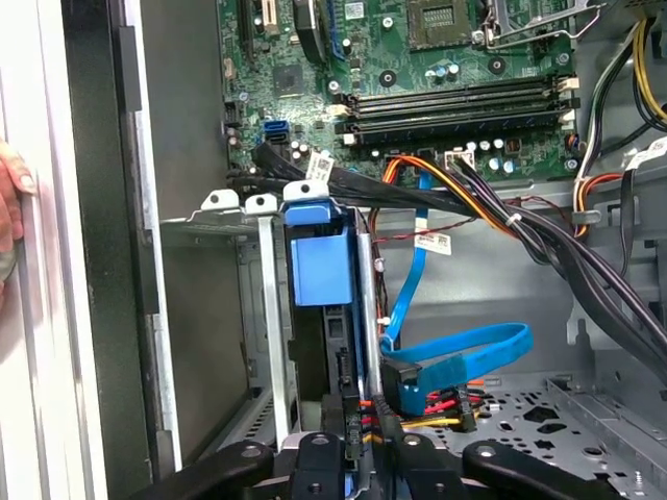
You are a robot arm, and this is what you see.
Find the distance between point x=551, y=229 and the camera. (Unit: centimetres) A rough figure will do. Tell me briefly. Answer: From the lens, point x=551, y=229 is about 22 cm away.
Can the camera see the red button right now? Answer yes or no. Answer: no
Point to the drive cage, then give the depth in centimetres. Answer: x=225, y=214, 17 cm
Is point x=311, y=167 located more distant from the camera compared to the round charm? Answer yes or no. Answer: There isn't a round charm in this view.
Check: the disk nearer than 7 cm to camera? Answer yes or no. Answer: no
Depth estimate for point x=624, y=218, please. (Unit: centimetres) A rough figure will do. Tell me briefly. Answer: The scene depth at point x=624, y=218 is 22 cm.
